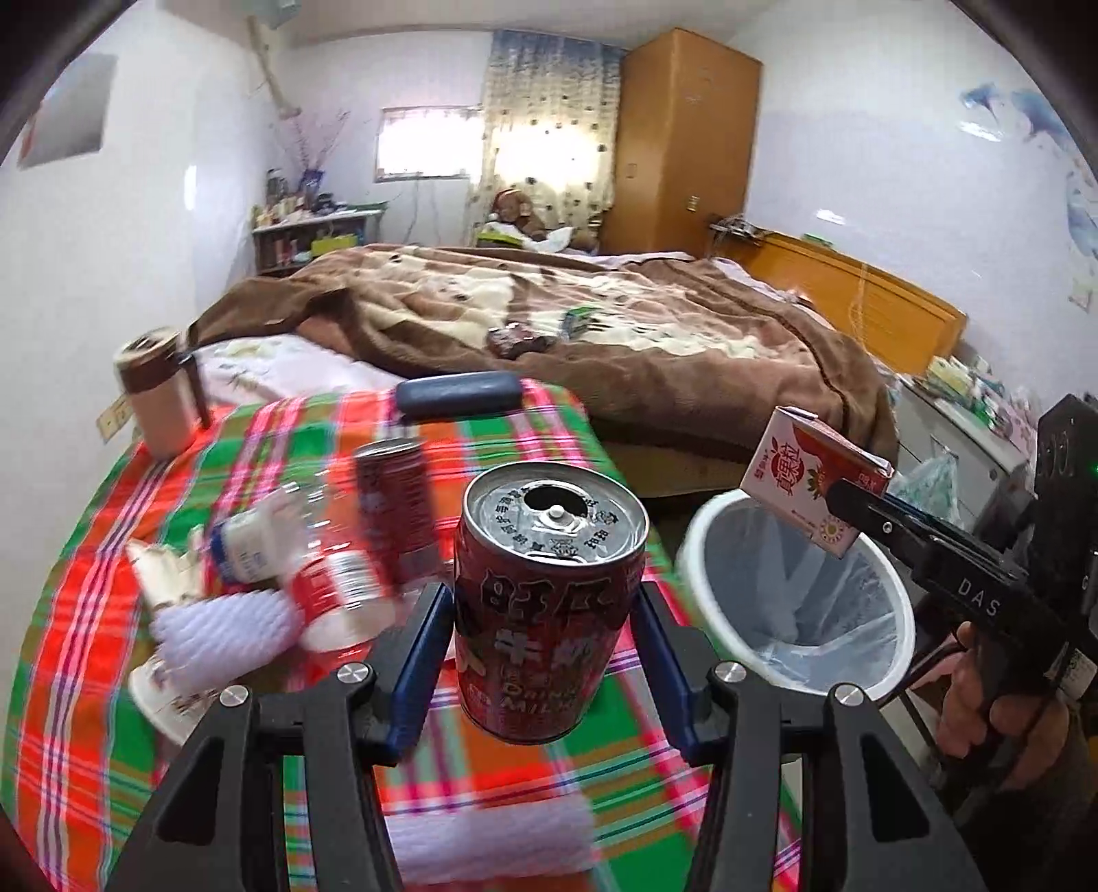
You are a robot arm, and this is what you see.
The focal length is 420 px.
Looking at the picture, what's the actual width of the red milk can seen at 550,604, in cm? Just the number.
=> 5
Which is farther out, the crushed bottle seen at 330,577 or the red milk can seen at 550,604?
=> crushed bottle
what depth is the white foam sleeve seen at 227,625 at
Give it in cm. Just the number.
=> 16
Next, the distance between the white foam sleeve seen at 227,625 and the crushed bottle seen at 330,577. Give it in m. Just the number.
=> 0.06
